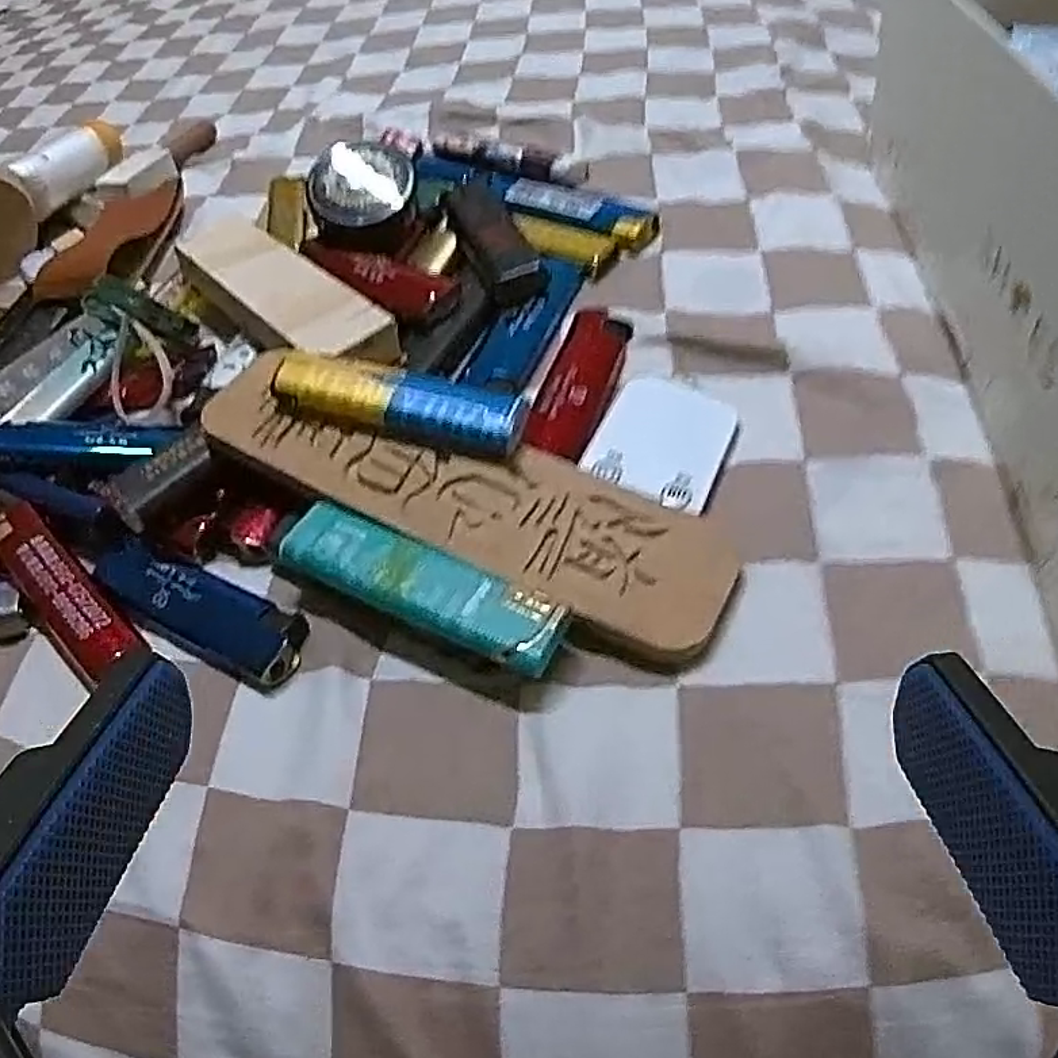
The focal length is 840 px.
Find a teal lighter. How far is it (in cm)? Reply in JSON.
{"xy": [332, 548], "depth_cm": 21.6}
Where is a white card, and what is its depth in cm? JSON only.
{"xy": [662, 444], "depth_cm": 25.0}
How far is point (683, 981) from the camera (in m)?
0.143
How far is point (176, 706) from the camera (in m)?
0.104
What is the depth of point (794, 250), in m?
0.316
